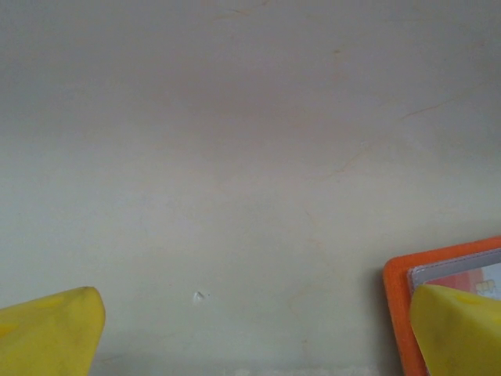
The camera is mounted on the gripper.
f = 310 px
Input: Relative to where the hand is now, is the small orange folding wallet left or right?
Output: Right
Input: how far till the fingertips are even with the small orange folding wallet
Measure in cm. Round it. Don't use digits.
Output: Four centimetres
